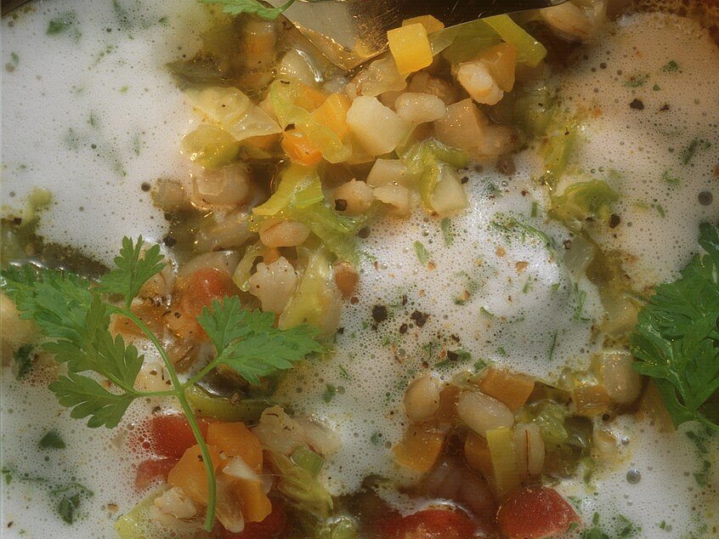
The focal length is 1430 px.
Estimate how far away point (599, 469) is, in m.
0.225
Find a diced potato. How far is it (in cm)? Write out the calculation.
Location: (472, 131)
Edge pixels: (442, 117), (508, 147)
Span in pixels = sqrt((508 - 442)**2 + (147 - 117)**2) = 72 px
Real span ~ 1.2 cm
Depth = focal length * real span / span in pixels = 1430 * 1.2 / 72 = 23.8 cm
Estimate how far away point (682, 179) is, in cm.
22.7
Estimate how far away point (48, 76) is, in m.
0.228
